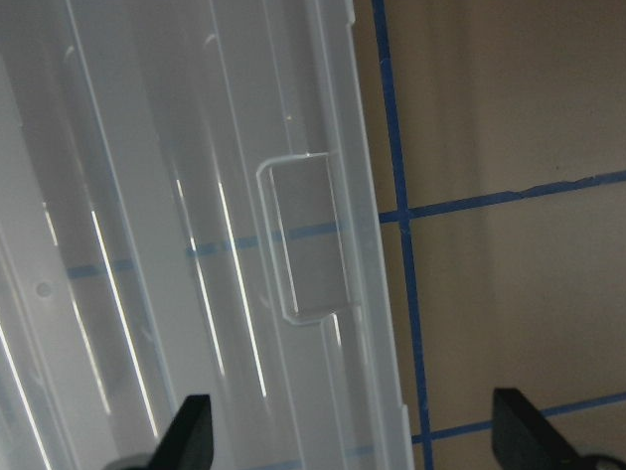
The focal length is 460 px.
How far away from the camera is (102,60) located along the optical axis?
375mm

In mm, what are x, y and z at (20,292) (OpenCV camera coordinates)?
(-262, 52, 413)

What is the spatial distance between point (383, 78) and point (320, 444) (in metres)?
0.36

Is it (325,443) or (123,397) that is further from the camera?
(325,443)

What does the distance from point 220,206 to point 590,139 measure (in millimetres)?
347

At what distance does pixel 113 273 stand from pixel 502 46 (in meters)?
0.40

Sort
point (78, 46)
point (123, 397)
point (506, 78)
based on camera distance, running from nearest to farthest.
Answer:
point (78, 46) → point (506, 78) → point (123, 397)

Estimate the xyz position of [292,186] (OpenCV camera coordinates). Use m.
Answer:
(-0.018, -0.044, 0.411)

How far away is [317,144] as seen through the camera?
40.4 cm

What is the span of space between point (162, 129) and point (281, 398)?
0.917ft

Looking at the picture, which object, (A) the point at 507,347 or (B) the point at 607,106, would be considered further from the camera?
(A) the point at 507,347

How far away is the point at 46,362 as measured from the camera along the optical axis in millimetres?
430

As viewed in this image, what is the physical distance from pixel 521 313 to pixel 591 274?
0.262 feet

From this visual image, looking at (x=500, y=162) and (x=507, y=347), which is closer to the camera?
(x=500, y=162)

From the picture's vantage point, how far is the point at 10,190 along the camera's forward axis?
0.39 metres

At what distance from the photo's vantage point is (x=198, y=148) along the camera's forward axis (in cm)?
39.7

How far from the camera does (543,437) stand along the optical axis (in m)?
0.12

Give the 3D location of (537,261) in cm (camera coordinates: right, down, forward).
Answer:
(21.9, 2.6, 44.6)

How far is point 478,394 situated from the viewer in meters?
0.48

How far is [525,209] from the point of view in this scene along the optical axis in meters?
0.43

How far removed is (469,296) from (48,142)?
0.41 m

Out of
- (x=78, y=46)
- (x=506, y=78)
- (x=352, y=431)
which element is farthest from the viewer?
(x=352, y=431)

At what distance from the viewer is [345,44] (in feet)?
1.27
